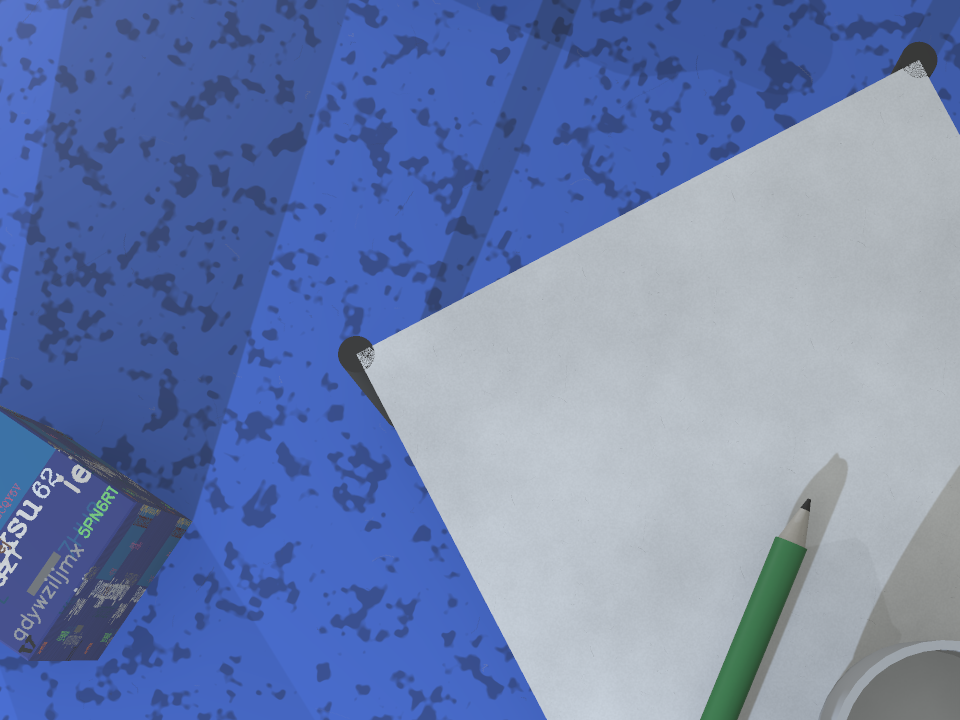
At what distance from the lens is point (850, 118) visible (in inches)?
50.74

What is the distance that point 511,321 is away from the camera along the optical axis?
4.220 ft

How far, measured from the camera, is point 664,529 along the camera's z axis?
1.279m

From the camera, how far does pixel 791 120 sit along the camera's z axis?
1.609 metres

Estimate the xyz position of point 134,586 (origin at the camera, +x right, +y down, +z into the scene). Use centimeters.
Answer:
(-14.4, 9.5, 155.4)

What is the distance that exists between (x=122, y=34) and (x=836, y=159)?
439mm

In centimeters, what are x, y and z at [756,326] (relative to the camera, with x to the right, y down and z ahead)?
(9.6, -1.2, 128.4)

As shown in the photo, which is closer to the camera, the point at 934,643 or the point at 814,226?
the point at 934,643

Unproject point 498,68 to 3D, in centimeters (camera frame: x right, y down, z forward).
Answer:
(0.8, -12.7, 161.4)

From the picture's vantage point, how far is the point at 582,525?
1.280 m

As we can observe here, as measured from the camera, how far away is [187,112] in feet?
5.301

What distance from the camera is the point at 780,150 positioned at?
128.9cm

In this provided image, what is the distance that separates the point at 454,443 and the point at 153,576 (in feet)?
1.127

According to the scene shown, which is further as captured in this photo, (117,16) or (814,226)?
(117,16)

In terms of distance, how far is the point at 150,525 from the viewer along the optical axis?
1478 mm

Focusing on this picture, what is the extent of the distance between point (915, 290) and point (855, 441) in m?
0.056

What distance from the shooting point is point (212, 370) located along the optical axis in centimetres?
160.7

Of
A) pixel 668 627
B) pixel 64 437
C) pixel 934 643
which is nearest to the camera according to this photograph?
pixel 934 643

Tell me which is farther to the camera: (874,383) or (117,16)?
(117,16)

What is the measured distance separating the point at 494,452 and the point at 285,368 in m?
0.336

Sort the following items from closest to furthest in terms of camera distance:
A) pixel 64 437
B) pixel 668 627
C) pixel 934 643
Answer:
pixel 934 643 → pixel 668 627 → pixel 64 437

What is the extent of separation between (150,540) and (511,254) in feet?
0.701

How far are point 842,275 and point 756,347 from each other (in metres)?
0.039
